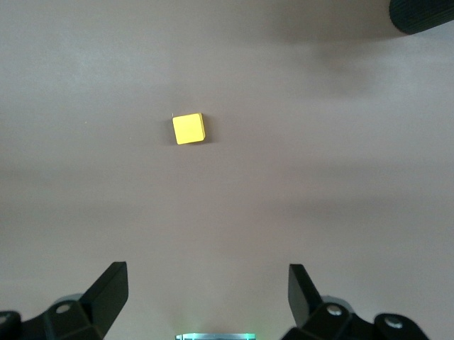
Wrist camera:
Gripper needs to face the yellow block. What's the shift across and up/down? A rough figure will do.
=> Just 58mm to the left and 99mm up.
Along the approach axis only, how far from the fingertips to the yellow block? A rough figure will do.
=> 338mm along the approach axis.
